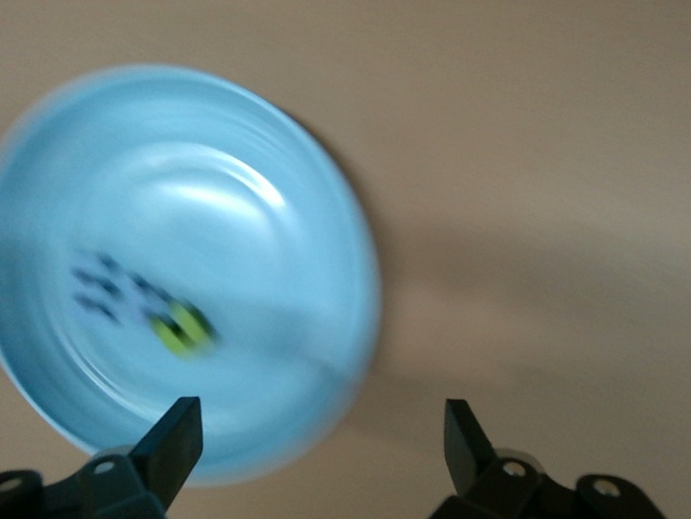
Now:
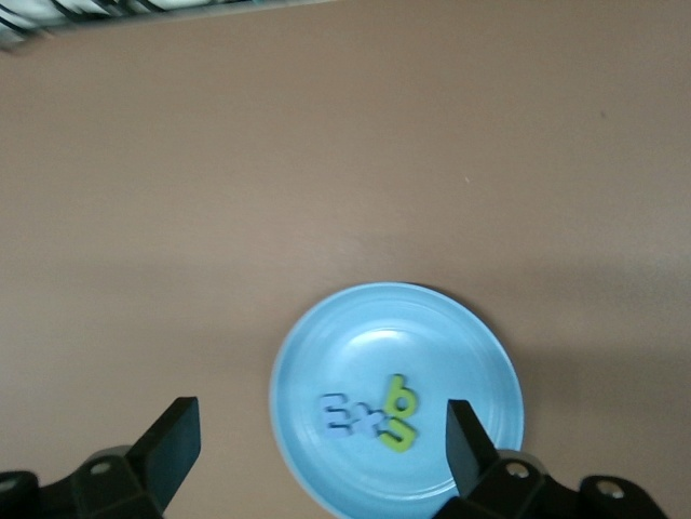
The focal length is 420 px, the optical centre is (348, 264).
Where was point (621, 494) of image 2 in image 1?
on the gripper
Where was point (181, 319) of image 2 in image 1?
out of view
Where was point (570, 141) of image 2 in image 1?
out of view
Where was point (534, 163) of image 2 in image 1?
out of view
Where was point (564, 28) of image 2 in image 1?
out of view
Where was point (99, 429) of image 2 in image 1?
out of view
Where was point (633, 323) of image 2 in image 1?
[565, 224]
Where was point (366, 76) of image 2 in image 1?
out of view
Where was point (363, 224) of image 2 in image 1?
out of view
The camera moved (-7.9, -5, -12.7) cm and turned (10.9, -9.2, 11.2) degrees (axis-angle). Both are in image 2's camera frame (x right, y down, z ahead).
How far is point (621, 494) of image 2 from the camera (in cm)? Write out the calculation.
In image 1: it moves with the camera, so can't triangulate
Depth by eye ≈ 9.2 cm
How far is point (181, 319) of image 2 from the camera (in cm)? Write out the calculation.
In image 1: out of view, so can't triangulate
Depth by eye ≈ 40.5 cm
